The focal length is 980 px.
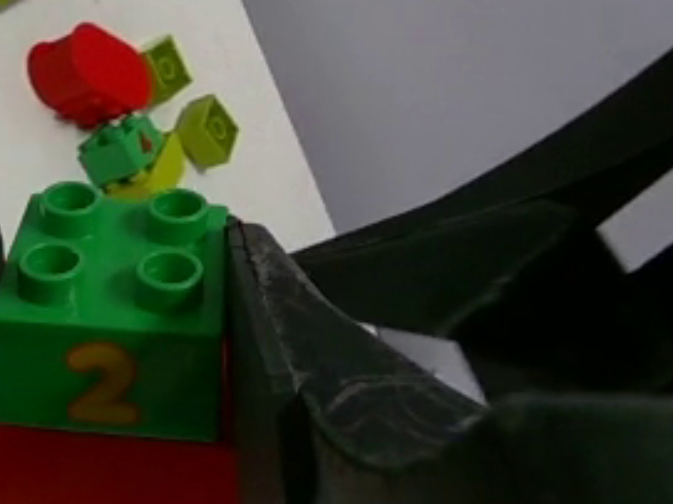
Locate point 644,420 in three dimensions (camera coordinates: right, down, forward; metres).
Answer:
(0.010, 0.006, 0.037)

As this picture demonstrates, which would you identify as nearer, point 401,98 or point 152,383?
point 152,383

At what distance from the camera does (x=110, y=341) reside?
12.5 cm

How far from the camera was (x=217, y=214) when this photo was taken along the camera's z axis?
149mm

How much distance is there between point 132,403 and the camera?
131 mm

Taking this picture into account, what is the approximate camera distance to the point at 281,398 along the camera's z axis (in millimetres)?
83

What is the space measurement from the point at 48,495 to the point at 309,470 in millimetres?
87

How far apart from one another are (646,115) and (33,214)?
158mm

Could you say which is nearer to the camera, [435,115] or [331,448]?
[331,448]

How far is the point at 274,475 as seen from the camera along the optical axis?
0.271 ft

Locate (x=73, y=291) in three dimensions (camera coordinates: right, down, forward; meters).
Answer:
(-0.035, 0.005, 0.127)

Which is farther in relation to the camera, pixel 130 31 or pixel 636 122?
pixel 130 31

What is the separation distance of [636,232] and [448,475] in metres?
0.714

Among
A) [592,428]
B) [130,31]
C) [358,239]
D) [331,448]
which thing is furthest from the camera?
[130,31]

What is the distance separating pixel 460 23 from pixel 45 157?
35.7cm

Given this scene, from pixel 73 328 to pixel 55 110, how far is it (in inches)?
15.32

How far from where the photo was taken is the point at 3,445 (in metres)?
0.133

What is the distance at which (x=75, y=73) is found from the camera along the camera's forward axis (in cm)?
46.5

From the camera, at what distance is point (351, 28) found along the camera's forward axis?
740mm

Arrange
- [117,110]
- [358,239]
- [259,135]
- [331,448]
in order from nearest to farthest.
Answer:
[331,448]
[358,239]
[117,110]
[259,135]

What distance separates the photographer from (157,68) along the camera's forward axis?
548mm

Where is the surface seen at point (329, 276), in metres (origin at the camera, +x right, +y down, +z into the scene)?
(-0.002, 0.005, 0.236)

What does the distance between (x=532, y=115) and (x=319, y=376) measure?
0.660 metres
